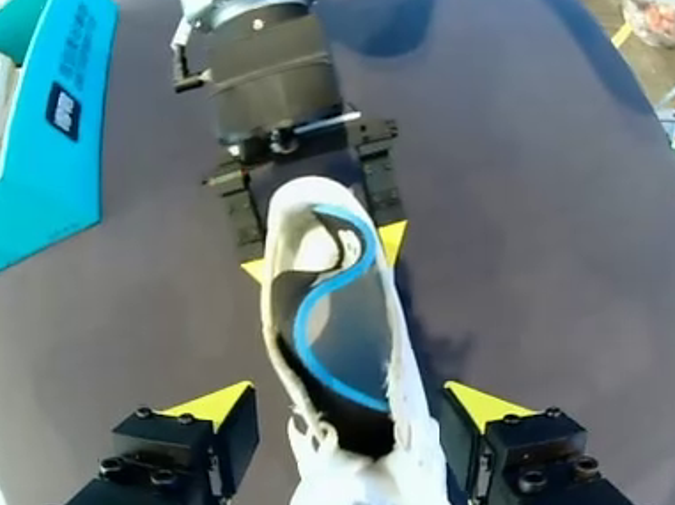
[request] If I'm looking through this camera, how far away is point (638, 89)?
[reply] The camera is 313 mm from point (638, 89).
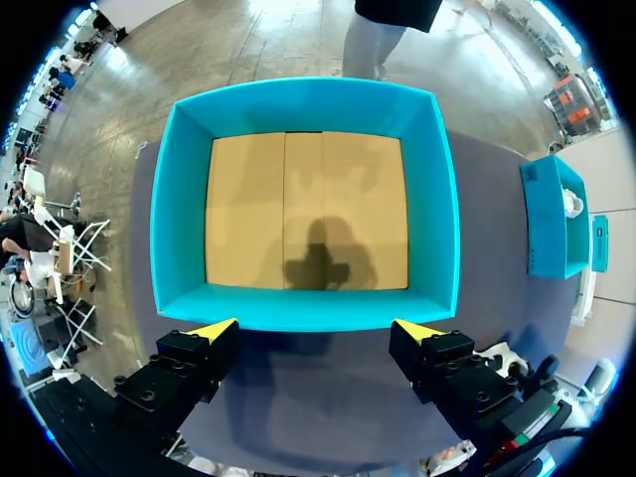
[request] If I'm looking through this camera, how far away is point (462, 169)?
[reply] The camera is 345 mm from point (462, 169).
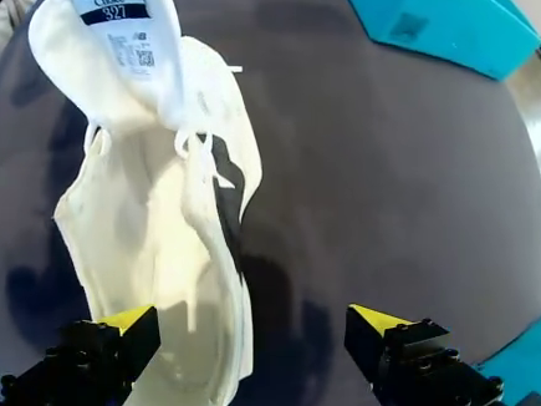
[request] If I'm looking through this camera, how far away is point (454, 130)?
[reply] The camera is 253 mm from point (454, 130).
